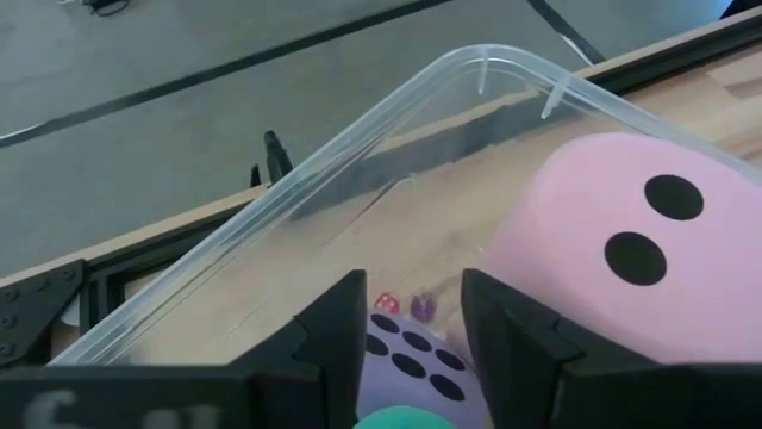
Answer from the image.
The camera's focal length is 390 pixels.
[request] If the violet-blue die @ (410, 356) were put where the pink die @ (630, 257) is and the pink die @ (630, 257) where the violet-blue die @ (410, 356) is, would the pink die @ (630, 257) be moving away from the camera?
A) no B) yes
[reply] B) yes
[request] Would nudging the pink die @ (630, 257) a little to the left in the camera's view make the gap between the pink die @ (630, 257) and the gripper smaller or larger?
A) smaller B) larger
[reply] A) smaller
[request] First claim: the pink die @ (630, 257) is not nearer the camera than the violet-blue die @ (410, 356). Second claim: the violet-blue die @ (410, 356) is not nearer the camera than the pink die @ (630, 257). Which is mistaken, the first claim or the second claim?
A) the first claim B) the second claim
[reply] A) the first claim
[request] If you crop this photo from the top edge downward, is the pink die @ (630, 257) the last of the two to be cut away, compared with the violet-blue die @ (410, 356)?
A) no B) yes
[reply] A) no
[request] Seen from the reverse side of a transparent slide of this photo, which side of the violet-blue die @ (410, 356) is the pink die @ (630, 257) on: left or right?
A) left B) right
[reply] A) left
